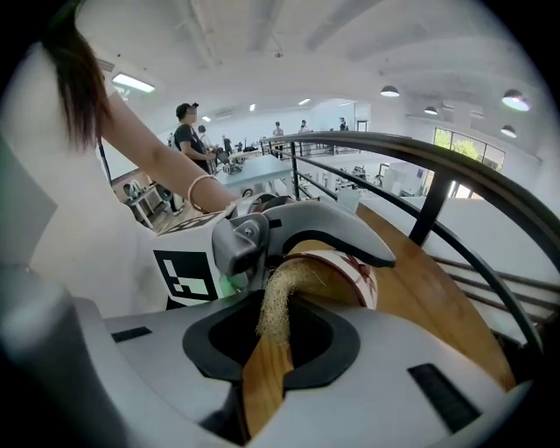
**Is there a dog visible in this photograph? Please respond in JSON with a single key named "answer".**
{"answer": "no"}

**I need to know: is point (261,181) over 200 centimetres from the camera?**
no

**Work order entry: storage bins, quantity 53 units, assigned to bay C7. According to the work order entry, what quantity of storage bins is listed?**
The listed quantity is 53 units.

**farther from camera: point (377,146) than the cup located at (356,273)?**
yes

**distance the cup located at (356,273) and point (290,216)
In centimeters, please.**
roughly 6.2 centimetres

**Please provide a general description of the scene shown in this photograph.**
The photograph is a wide-angle view from a gripper in a bright, white indoor space with a curved dark railing and a wooden surface. A round container lies tipped in front of the gripper, with tan, grain-like material at its opening. A person's arm is visible on the left, and several people stand in the background.

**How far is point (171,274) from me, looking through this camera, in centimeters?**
roughly 9.7 centimetres

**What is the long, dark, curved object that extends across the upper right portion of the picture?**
It is a railing.

